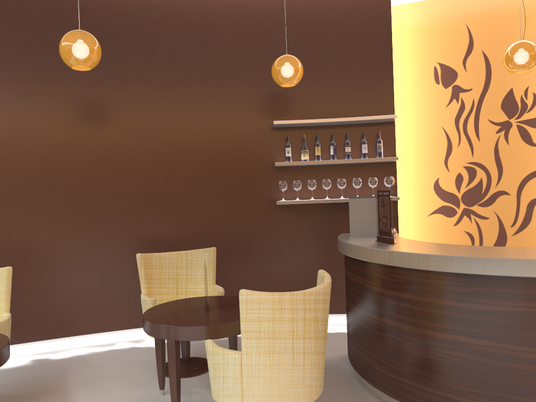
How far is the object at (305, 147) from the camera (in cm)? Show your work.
Opposite edges: (304, 134), (305, 161)
Real size ≈ 29.4 cm
Size in pixels = √((305 − 304)² + (161 − 134)²) = 27 px
Focal length ≈ 460 px
Distance = focal length × real size / size in pixels = 460 × 29.4 / 27 = 500.9 cm
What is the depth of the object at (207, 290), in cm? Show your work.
Opposite edges: (206, 262), (207, 312)
Real size ≈ 36.1 cm
Size in pixels = √((207 − 206)² + (312 − 262)²) = 50 px
Distance = focal length × real size / size in pixels = 460 × 36.1 / 50 = 332.1 cm
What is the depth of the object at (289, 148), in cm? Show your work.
Opposite edges: (287, 135), (288, 161)
Real size ≈ 28.9 cm
Size in pixels = √((288 − 287)² + (161 − 135)²) = 26 px
Distance = focal length × real size / size in pixels = 460 × 28.9 / 26 = 511.3 cm
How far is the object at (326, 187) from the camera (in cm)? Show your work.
Opposite edges: (326, 179), (327, 199)
Real size ≈ 22.7 cm
Size in pixels = √((327 − 326)² + (199 − 179)²) = 20 px
Distance = focal length × real size / size in pixels = 460 × 22.7 / 20 = 522.1 cm
